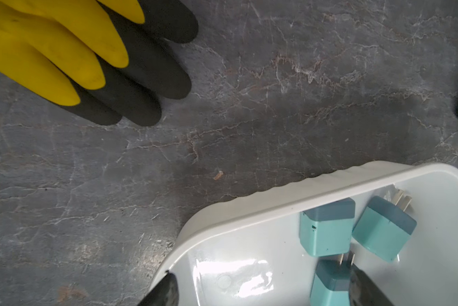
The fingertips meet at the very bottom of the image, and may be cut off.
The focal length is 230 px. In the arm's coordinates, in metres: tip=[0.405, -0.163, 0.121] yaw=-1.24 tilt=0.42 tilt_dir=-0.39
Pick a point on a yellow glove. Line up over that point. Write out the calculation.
Yellow glove: pixel (20, 10)
Where the gripper would land: (224, 207)
Offset right in the picture ≈ -0.110 m
Offset up in the picture ≈ 0.121 m
Picture right, in the arm's axes = (cos(yaw), sin(yaw)) = (cos(-1.24), sin(-1.24)) = (0.325, -0.946)
Picture up, in the arm's axes = (-sin(yaw), cos(yaw)) = (0.946, 0.325)
Move = offset right * picture right + offset up * picture up = -0.110 * (0.325, -0.946) + 0.121 * (0.946, 0.325) = (0.079, 0.143) m
Target = tip + move = (0.405, -0.163) + (0.079, 0.143) = (0.484, -0.020) m
Length of the move = sqrt(0.079^2 + 0.143^2) = 0.163 m
Already lined up (within 0.02 m)? 0.163 >= 0.02, so no
